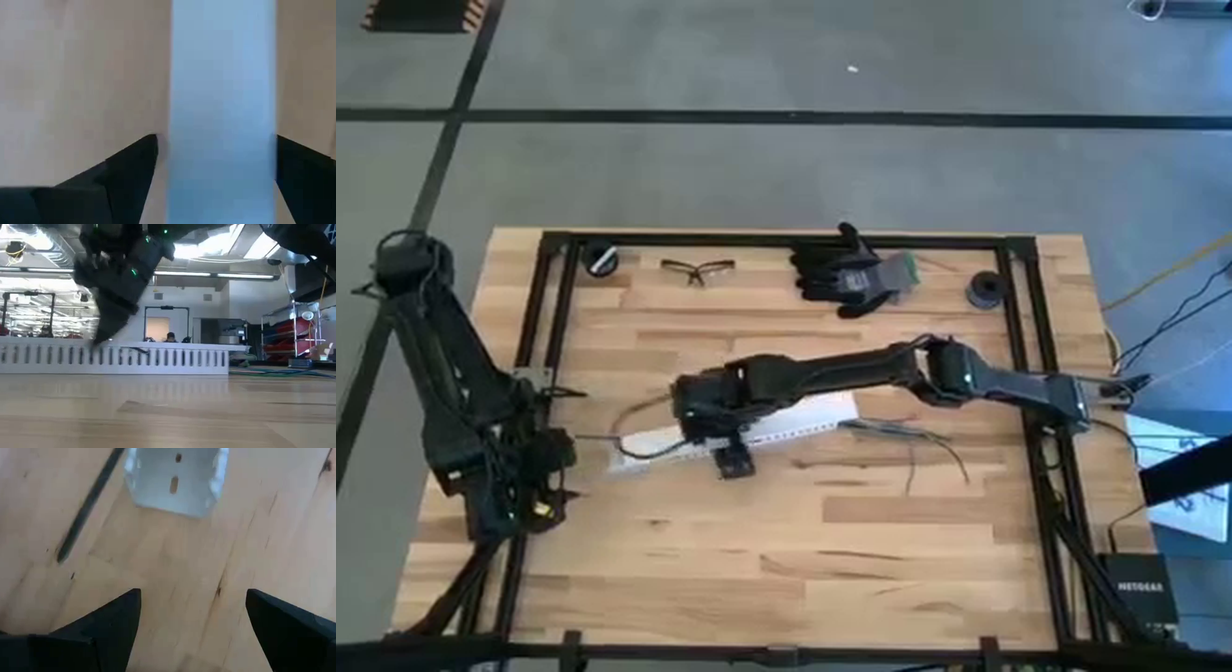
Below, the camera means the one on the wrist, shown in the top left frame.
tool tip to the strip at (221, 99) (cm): 2.8
